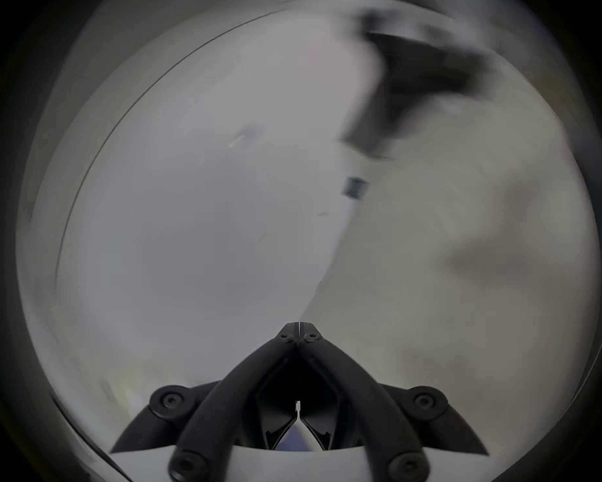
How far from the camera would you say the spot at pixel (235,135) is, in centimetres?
122.1 centimetres.
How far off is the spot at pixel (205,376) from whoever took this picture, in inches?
Depth: 40.1 inches.
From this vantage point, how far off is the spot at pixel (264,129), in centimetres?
Roughly 126.1 centimetres.
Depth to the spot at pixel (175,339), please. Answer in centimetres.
Roughly 101.5 centimetres from the viewpoint.
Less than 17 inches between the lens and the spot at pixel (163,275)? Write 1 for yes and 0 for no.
0
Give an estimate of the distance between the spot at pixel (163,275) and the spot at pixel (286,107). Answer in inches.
Roughly 64.3 inches in a straight line.
